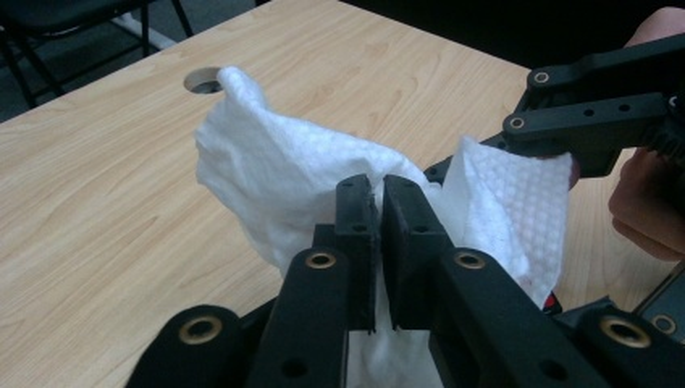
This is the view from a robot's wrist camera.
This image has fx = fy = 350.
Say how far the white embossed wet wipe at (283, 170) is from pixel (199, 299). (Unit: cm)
Somewhere around 14.1 centimetres.

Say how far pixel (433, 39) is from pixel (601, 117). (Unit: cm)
Somewhere around 36.3 centimetres.

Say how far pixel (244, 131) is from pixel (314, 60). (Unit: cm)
Somewhere around 30.0 centimetres.

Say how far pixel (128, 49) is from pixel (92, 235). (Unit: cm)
Somewhere around 149.0 centimetres.

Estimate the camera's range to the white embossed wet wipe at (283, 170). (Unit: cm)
The depth is 11.7 centimetres.

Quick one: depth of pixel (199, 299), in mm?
Maybe 216 millimetres.

